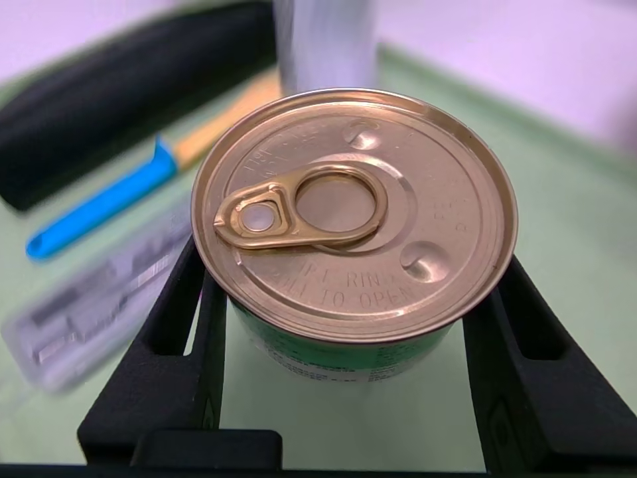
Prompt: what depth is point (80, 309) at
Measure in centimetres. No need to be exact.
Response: Around 16 centimetres.

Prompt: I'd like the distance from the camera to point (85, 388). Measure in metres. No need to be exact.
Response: I'd estimate 0.15 metres.

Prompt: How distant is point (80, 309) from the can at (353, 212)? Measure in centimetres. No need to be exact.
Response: Approximately 12 centimetres.

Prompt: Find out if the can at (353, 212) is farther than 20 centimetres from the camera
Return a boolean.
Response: false

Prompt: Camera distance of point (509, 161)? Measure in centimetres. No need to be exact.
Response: I'd say 23 centimetres.

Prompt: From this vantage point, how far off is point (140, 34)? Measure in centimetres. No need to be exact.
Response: It's 24 centimetres away.

